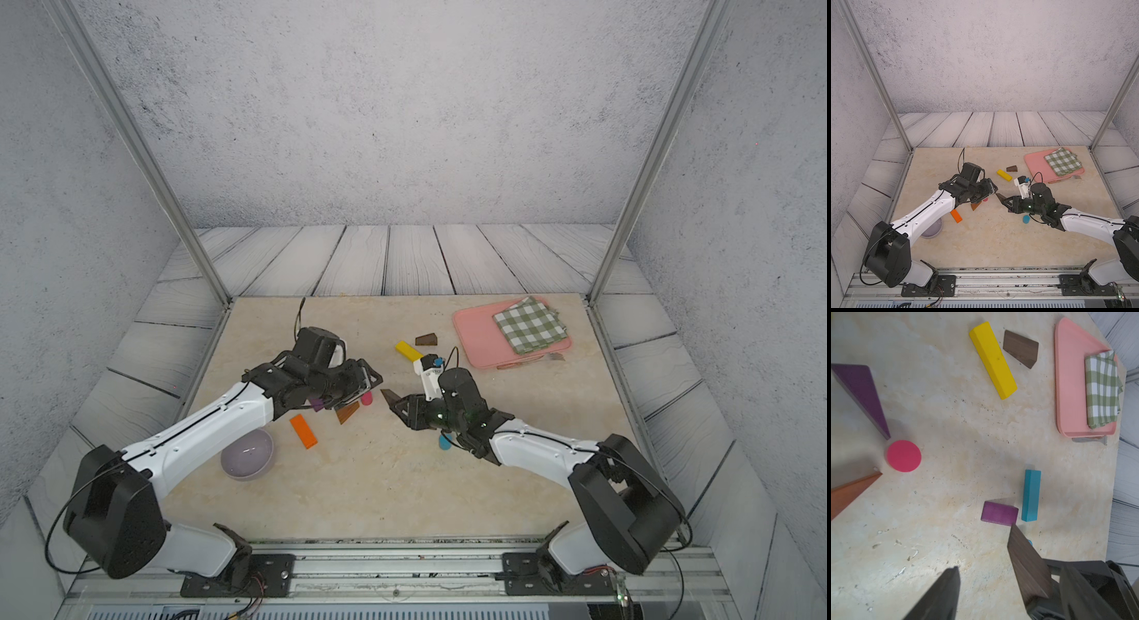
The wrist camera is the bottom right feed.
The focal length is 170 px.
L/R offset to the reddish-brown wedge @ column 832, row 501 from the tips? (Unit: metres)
left: 0.143

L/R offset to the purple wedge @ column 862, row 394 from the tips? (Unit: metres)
left: 0.124

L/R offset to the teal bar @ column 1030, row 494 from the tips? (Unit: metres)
right: 0.048

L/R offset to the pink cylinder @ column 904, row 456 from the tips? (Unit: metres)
left: 0.100

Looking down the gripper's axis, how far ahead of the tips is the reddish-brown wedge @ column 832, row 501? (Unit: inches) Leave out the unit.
2.2

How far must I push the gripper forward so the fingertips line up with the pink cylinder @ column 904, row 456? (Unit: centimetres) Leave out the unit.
9.8

